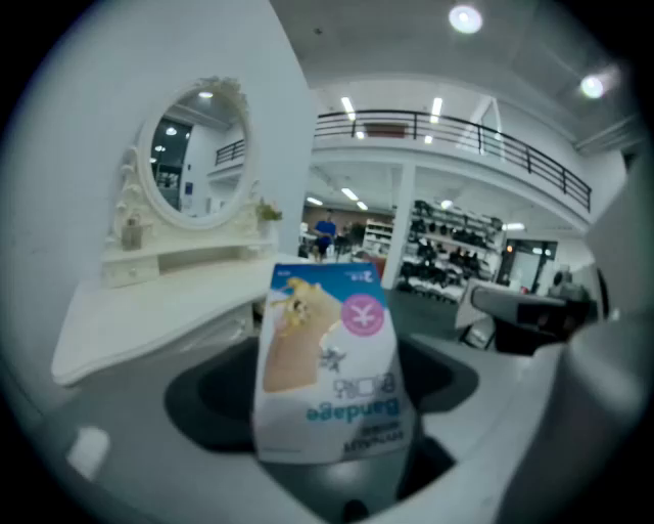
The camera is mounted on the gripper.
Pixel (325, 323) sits 9 cm from the camera.
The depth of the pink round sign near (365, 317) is 9 cm.
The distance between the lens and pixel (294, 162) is 101 cm.
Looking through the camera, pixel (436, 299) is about 255 cm away.
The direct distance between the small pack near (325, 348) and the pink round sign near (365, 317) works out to 3 cm.
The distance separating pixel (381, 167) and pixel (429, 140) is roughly 111 cm.
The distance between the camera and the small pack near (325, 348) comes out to 8 cm.
